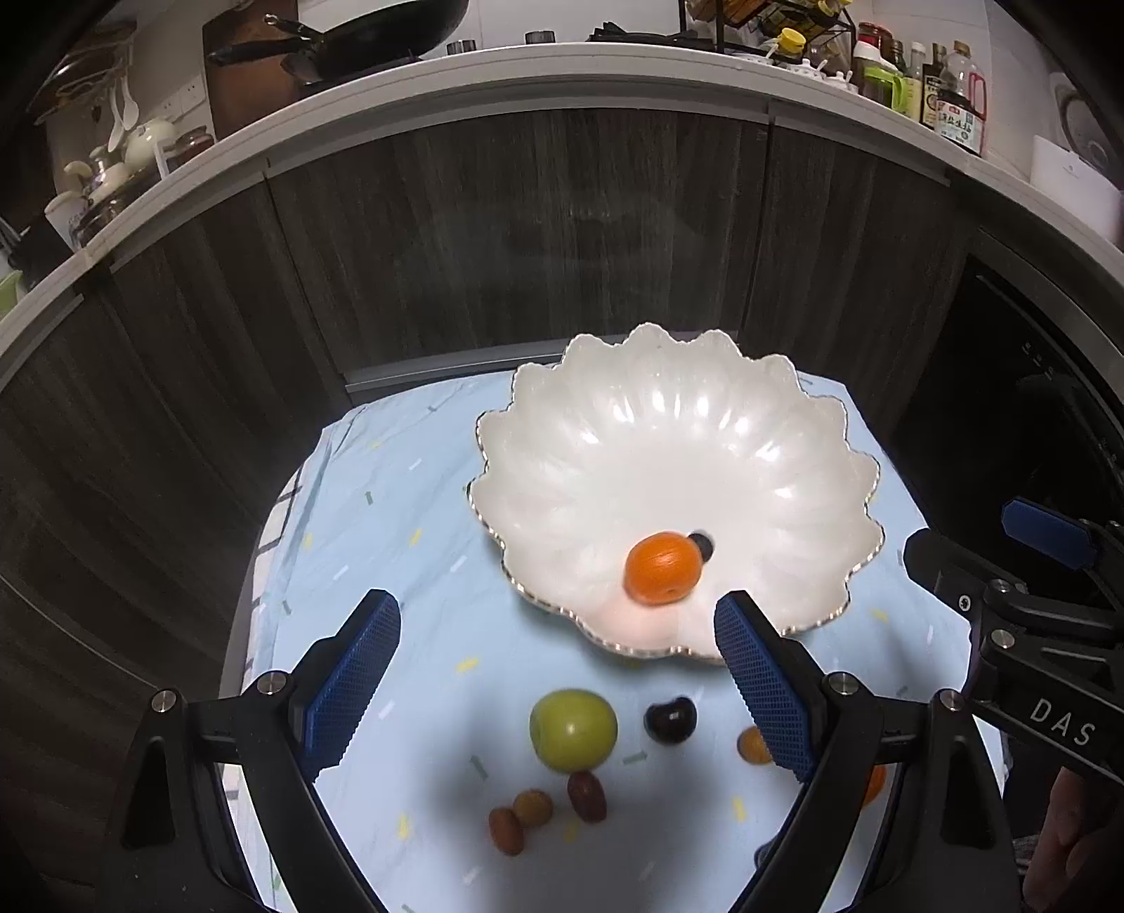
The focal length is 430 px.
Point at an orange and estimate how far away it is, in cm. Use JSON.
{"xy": [665, 562], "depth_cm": 24.2}
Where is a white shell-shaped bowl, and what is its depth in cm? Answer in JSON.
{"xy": [615, 445], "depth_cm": 36.2}
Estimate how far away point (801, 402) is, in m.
0.31
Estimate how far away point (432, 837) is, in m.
0.18
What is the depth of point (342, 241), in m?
0.42
